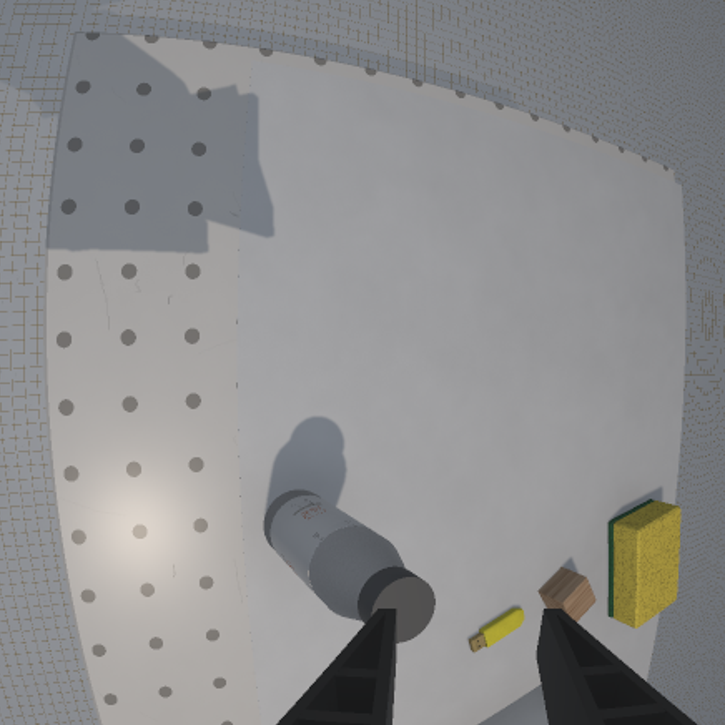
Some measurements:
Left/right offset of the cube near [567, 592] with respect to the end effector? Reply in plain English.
For the cube near [567, 592]: 10.9 cm to the right.

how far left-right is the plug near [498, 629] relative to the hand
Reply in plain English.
Just about 5.2 cm to the right.

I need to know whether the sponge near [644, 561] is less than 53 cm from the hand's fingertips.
Yes

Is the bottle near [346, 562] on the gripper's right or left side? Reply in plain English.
It's left for the bottle near [346, 562].

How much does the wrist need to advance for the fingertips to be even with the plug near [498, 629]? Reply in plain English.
About 26.9 cm along the axis.

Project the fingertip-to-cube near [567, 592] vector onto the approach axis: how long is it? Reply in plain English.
I'd say 28.7 cm.

